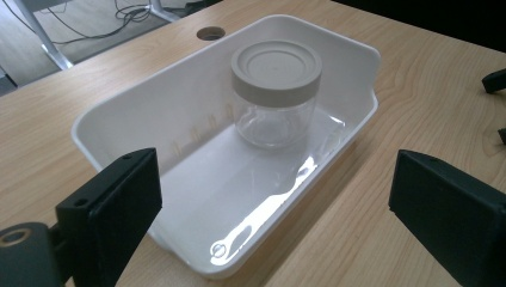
What's the spatial distance between the white tray at (234, 184) and the lid at (276, 65) (inches)?
Answer: It's about 4.6 inches.
Planning a pinch grasp: is the lid at (276, 65) narrower than the 2 inches finger gap? Reply YES or NO.
Answer: NO.
Tell me how far into the scene the white tray at (234, 184) sits, measured from the camera. I need it in inches.
Answer: It's about 9.8 inches away.
